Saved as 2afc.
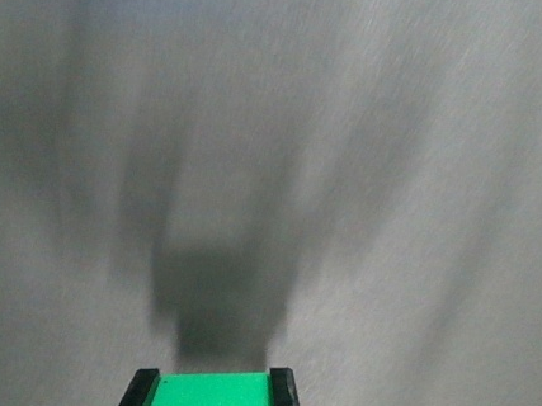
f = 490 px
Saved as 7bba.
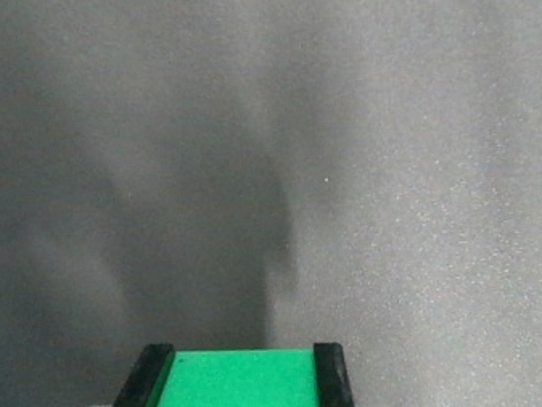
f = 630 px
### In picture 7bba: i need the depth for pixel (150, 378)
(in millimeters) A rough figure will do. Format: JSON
{"result_mm": 143}

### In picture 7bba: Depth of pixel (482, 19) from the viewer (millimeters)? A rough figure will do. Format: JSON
{"result_mm": 160}

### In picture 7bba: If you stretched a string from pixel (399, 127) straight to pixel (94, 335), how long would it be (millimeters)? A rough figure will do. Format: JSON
{"result_mm": 112}

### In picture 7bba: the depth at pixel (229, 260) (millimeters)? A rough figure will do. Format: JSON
{"result_mm": 186}

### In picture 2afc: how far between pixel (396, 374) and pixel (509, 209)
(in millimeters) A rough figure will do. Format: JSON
{"result_mm": 71}

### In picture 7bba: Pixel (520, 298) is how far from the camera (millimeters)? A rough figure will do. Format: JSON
{"result_mm": 188}

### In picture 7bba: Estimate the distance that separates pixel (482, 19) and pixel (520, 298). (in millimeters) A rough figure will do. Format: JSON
{"result_mm": 84}

